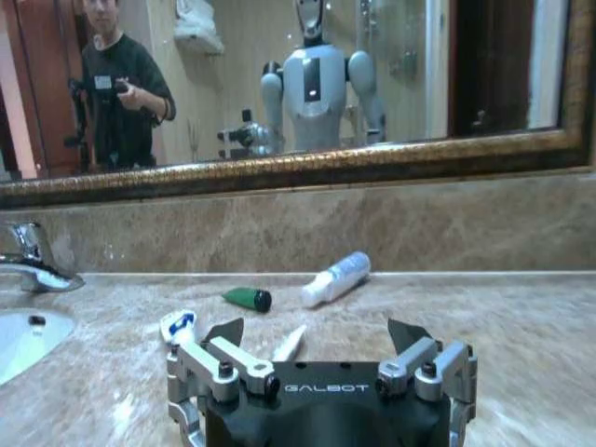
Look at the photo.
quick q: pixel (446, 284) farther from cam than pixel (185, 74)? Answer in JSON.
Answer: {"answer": false}
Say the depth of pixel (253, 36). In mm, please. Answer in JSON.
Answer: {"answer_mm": 2752}
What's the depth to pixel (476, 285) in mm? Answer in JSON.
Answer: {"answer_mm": 486}
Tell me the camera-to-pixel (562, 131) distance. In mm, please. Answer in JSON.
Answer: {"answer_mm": 463}
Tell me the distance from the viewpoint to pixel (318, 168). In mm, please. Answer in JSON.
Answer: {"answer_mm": 562}
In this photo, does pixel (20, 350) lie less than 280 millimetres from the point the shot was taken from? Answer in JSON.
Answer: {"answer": false}
